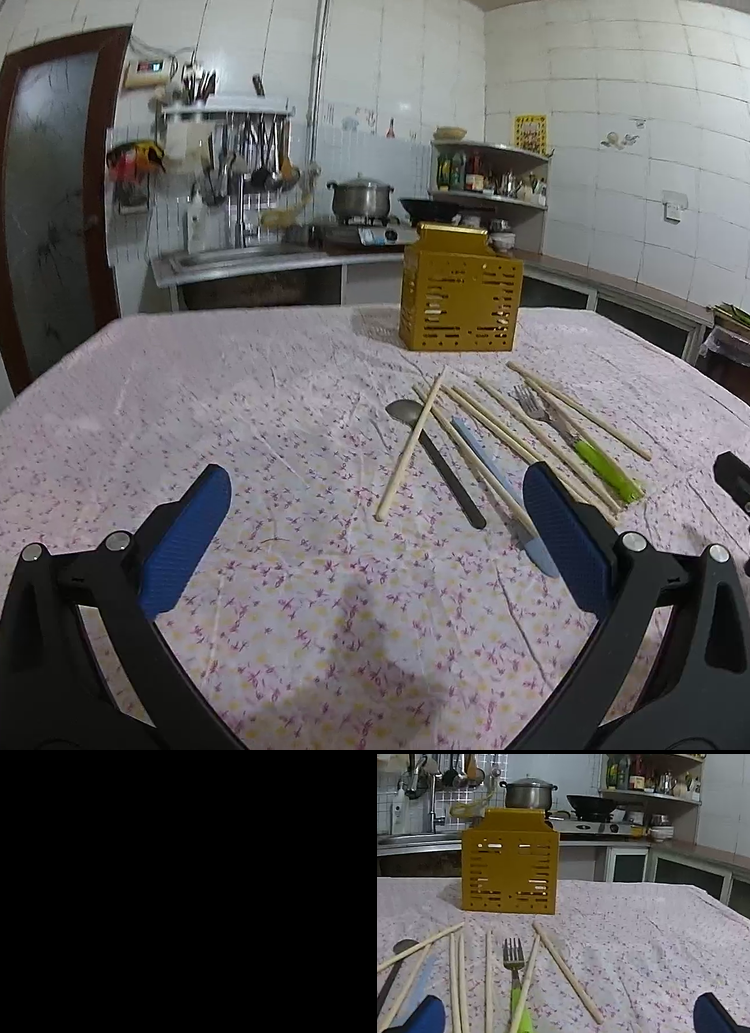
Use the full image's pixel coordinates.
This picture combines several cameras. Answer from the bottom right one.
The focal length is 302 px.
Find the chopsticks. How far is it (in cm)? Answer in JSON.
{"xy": [462, 997], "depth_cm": 25.0}
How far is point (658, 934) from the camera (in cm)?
42.3
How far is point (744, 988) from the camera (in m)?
0.289
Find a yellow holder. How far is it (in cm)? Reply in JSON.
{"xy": [509, 861], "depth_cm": 44.9}
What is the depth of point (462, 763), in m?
1.423
